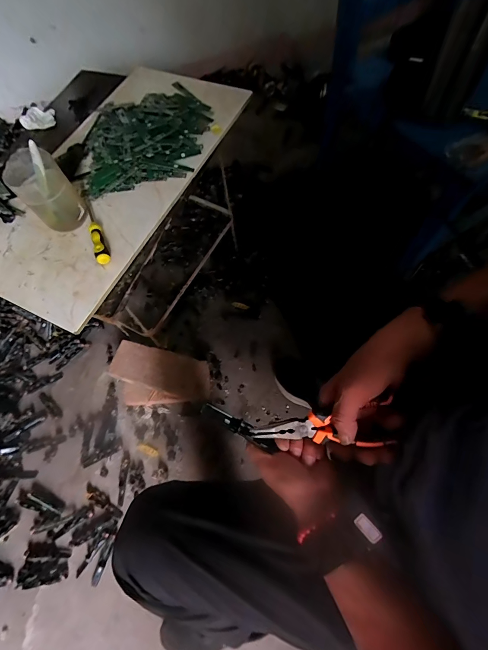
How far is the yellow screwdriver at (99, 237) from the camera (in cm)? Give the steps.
Opposite edges: (86, 201), (107, 264)
True size across the line of sight ≈ 11.2 cm
Size in pixels = √((107 - 86)² + (264 - 201)²) = 66 px
Focal length ≈ 320 px
Distance from the camera = focal length · true size / size in pixels = 320 · 11.2 / 66 = 54.3 cm
